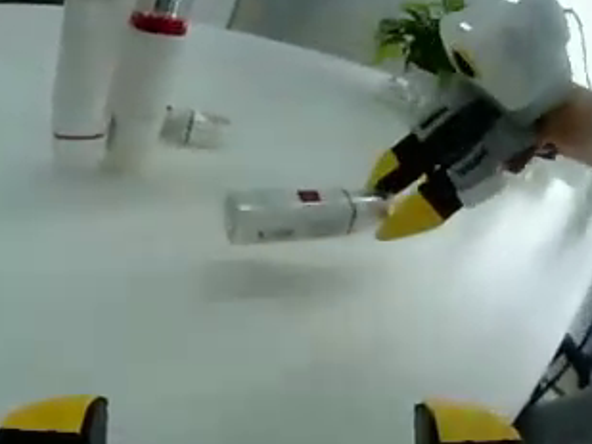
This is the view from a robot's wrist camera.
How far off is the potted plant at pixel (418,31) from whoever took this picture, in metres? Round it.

0.92 m from the camera.

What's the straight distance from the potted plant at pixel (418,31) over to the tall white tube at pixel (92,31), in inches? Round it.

Approximately 36 in.

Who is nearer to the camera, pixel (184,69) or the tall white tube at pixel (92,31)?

It looks like the tall white tube at pixel (92,31) is nearer.

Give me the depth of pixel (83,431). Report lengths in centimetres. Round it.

The depth is 7 cm.

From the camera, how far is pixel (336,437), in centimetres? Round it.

Looks like 19 cm.

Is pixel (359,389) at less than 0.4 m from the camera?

yes

